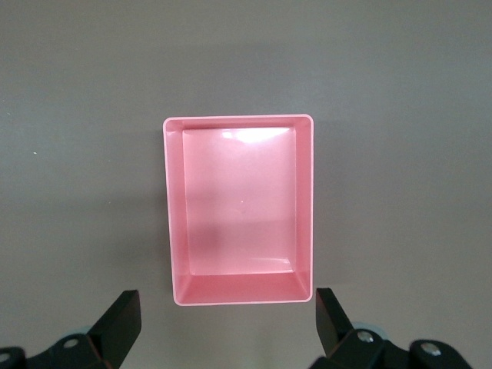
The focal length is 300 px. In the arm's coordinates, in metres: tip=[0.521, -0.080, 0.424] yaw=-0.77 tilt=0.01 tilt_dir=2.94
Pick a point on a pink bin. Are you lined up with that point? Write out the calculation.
Pink bin: at (240, 171)
Spot straight below the gripper: (241, 190)
Gap right in the image ≈ -0.002 m
Gap up in the image ≈ 0.038 m
Image right, in the arm's axes = (cos(yaw), sin(yaw)) = (cos(-0.77), sin(-0.77)) = (0.718, -0.696)
Image up, in the arm's axes = (-sin(yaw), cos(yaw)) = (0.696, 0.718)
Move = gap right · image right + gap up · image up = -0.002 · (0.718, -0.696) + 0.038 · (0.696, 0.718) = (0.025, 0.029) m
Goal = tip + move = (0.521, -0.080) + (0.025, 0.029) = (0.546, -0.051) m
Distance to move = √(0.025² + 0.029²) = 0.038 m
Lined up (within 0.02 m)? 0.038 ≥ 0.02, so no
